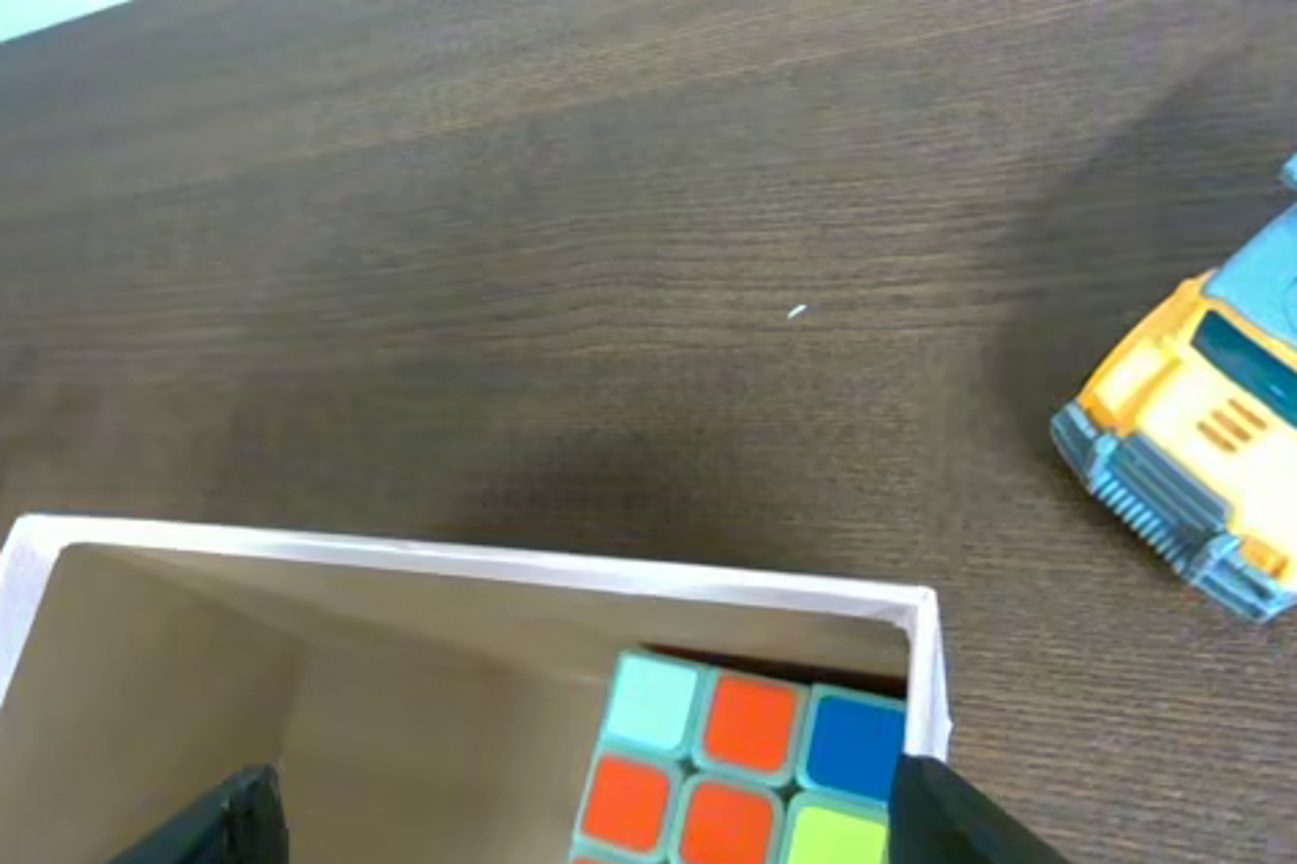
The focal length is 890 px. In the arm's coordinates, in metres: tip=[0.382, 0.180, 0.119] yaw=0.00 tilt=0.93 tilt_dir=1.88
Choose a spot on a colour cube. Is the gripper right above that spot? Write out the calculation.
Colour cube: at (728, 854)
Spot straight below the gripper: (712, 849)
Error right in the image ≈ 0.003 m
Error up in the image ≈ -0.001 m
Image right, in the arm's axes = (cos(yaw), sin(yaw)) = (cos(0.00), sin(0.00)) = (1.000, 0.000)
Image up, in the arm's axes = (-sin(yaw), cos(yaw)) = (0.000, 1.000)
Move = error right × image right + error up × image up = 0.003 × (1.000, 0.000) + (-0.001) × (0.000, 1.000) = (0.003, -0.001) m
New position = tip + move = (0.382, 0.180) + (0.003, -0.001) = (0.385, 0.179) m
Length of the move = √(0.003² + (-0.001)²) = 0.003 m
Lined up (within 0.02 m)? 0.003 < 0.02, so yes
